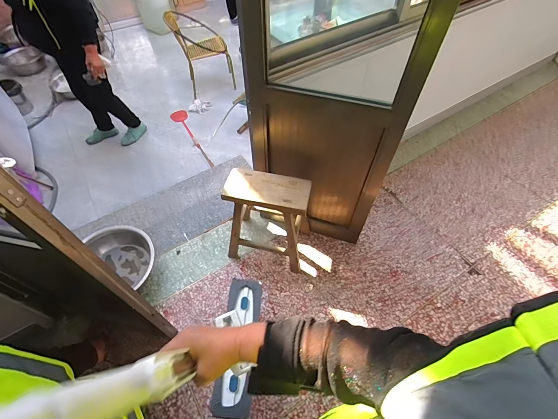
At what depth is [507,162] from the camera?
6.225 feet

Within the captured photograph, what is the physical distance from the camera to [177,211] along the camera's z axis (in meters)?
1.773

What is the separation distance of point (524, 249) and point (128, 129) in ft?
8.699

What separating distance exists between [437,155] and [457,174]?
18.7 cm

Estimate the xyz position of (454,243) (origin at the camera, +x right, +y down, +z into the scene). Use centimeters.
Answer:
(91.9, 17.9, 155.3)

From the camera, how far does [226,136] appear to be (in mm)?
2291

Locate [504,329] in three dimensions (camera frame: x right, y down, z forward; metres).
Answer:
(0.144, 0.077, 0.188)

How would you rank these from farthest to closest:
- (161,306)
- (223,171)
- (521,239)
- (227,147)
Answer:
(227,147) → (223,171) → (521,239) → (161,306)

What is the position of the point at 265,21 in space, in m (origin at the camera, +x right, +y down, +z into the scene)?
(-0.041, -0.556, 0.881)

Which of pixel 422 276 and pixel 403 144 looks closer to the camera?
pixel 422 276

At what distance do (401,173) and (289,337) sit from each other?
1.723 m

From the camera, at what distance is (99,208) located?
1880 millimetres

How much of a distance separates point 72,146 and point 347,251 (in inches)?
87.59

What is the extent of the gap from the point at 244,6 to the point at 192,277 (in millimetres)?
1142

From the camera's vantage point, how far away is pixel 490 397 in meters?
0.176

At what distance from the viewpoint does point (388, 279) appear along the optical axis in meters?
1.435

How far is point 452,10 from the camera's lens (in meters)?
0.684

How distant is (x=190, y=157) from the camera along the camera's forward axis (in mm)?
2139

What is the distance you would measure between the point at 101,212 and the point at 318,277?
1453 mm

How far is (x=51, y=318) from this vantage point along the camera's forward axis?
1.301 metres

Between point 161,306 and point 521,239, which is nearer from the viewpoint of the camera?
point 161,306

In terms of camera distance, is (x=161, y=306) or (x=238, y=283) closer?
(x=238, y=283)

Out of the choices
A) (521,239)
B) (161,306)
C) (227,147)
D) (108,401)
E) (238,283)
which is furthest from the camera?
(227,147)
